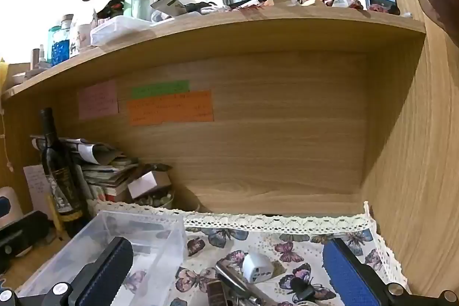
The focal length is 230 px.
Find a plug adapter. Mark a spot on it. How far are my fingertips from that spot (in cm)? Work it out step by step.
Where the fingertips would meet: pixel (228, 241), depth ≈ 12.9 cm
Plug adapter: pixel (256, 267), depth ≈ 29.4 cm
Forward = object depth − fingertip depth = 29.4 − 12.9 = 16.5 cm
Right of the fingertips ≈ 4.0 cm
Down from the fingertips ≈ 8.5 cm
Straight-line distance = √(forward² + right² + down²) = √(16.5² + 4.0² + 8.5²) = 19.0 cm
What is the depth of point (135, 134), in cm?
50.7
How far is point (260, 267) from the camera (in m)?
0.296
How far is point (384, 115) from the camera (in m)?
0.305
